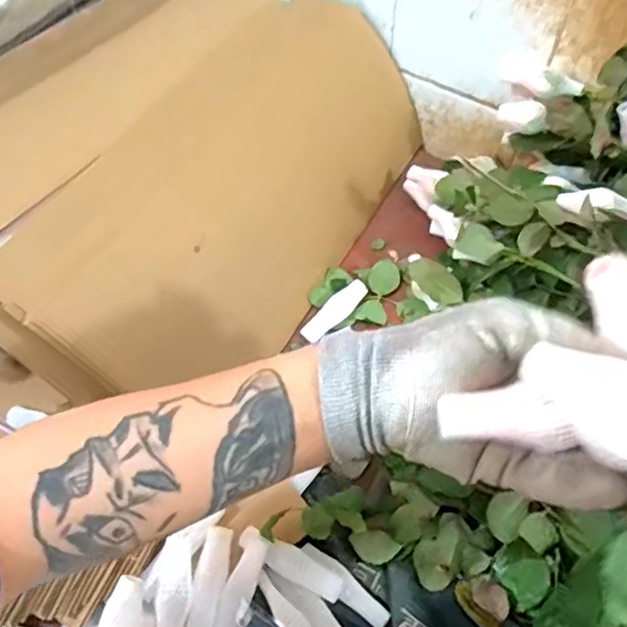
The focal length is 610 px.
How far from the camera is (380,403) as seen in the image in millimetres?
284

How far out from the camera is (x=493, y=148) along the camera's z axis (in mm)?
826

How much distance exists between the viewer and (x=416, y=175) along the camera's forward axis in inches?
30.06

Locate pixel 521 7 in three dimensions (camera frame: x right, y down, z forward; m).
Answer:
(0.226, -0.333, 0.669)

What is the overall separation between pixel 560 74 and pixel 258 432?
57.9 cm

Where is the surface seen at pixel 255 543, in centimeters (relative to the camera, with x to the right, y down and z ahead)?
(-4.8, 19.0, 50.9)

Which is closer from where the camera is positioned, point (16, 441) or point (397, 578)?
point (16, 441)

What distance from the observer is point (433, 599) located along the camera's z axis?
492mm

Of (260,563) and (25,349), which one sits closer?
(260,563)

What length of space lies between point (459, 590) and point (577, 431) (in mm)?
319

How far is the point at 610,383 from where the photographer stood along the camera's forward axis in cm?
23.3

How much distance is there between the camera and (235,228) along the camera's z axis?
0.704 m

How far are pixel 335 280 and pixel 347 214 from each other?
10.6 cm

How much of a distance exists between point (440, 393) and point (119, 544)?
0.172 metres

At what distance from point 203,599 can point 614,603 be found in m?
0.361

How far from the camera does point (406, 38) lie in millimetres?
783

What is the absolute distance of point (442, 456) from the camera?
286mm

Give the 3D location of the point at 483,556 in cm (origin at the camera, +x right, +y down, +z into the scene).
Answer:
(14.4, 20.6, 52.1)

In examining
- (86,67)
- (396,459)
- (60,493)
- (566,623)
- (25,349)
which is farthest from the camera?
(86,67)

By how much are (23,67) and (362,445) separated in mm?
635

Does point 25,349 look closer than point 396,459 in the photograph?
No

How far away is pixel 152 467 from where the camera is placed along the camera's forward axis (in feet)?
0.955

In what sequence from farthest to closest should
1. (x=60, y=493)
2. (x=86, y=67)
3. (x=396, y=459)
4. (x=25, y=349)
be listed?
(x=86, y=67)
(x=25, y=349)
(x=396, y=459)
(x=60, y=493)
